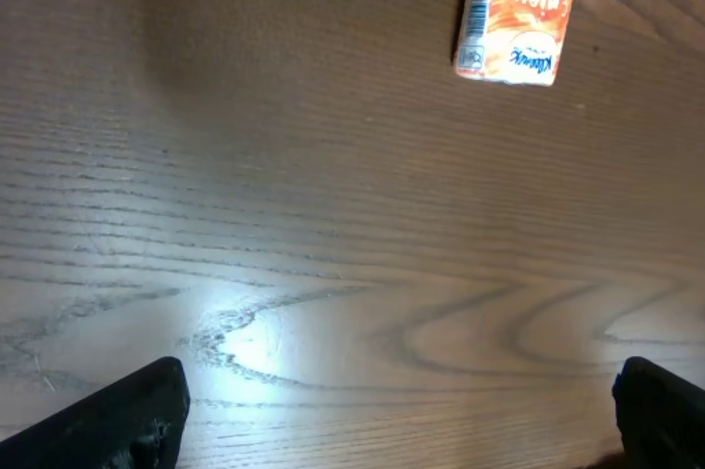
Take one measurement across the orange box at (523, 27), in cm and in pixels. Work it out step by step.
True size ~ 5.2 cm
Endpoints: (464, 16), (563, 35)
Size in the image = sqrt((563 - 464)**2 + (35 - 16)**2) = 101 px
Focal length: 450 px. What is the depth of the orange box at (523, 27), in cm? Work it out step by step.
Depth = focal length * true size / size in the image = 450 * 5.2 / 101 = 23.2 cm
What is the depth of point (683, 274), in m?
0.411
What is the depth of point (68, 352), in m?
0.218
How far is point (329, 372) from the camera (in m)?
0.286
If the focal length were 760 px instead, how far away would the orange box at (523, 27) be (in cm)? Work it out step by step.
Depth = focal length * true size / size in the image = 760 * 5.2 / 101 = 39.1 cm
